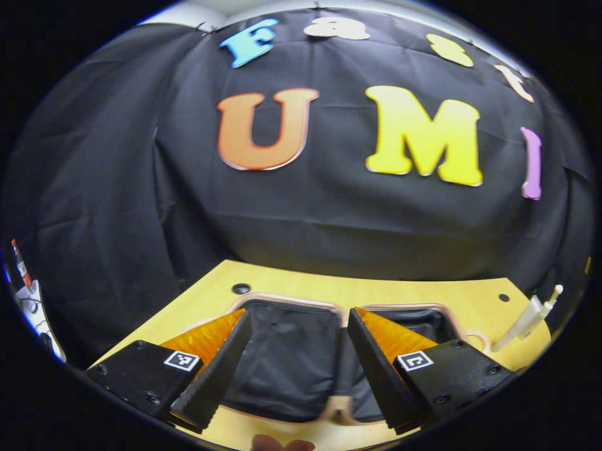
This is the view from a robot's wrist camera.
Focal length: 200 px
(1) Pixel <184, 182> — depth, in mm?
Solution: 533 mm
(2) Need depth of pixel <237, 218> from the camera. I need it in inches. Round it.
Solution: 21 in
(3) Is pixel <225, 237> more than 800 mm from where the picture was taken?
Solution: no
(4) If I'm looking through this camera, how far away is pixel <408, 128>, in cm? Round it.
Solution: 37 cm
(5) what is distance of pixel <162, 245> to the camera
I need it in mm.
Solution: 589 mm
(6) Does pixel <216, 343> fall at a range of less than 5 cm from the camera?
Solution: no
